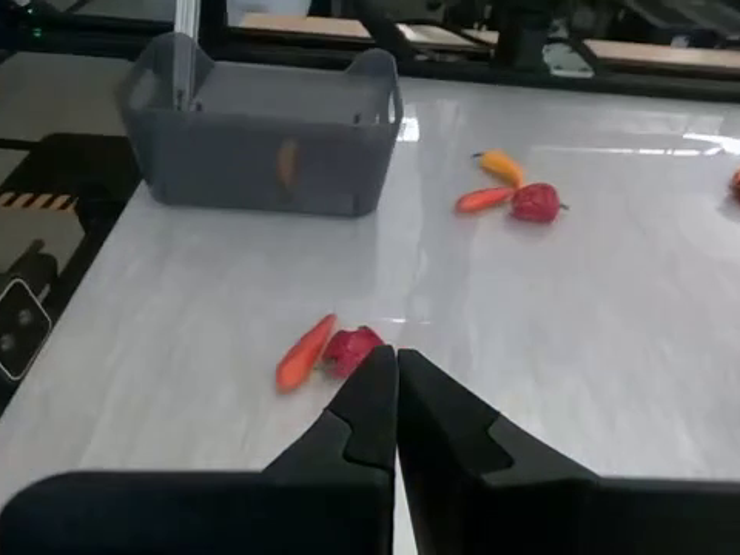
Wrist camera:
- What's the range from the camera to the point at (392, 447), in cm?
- 6.4 centimeters
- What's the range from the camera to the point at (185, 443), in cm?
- 25.1 centimeters
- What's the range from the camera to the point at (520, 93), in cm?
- 58.3 centimeters
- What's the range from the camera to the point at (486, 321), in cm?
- 32.8 centimeters
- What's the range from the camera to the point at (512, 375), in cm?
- 29.9 centimeters
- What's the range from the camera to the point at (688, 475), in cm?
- 26.3 centimeters
